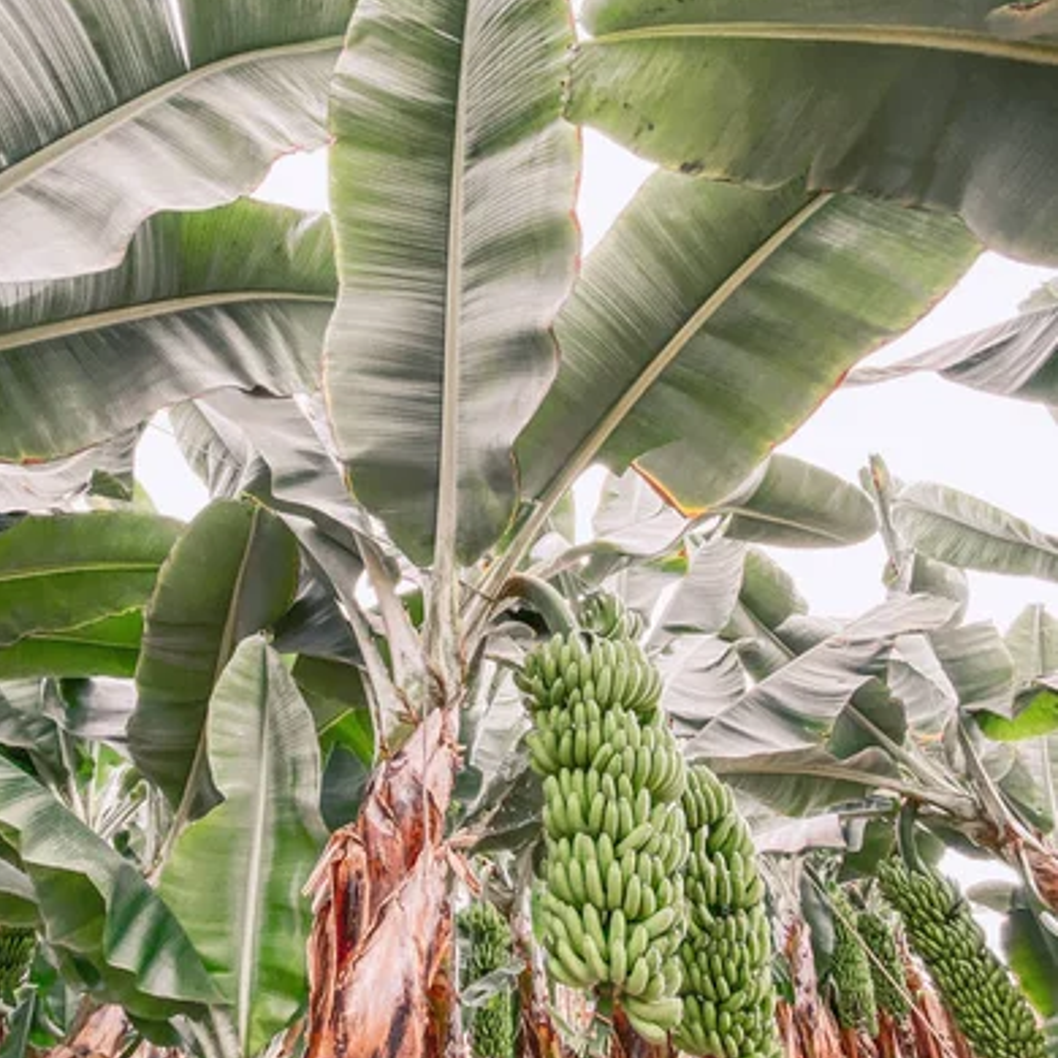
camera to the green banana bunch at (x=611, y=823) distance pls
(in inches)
It's 82.4 in away.

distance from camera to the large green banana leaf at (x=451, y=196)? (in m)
It's 2.609 m away.

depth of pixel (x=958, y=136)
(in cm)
222.9 cm, roughly.

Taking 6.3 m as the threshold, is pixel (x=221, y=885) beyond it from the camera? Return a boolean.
false

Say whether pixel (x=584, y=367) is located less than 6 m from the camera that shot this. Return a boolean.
true

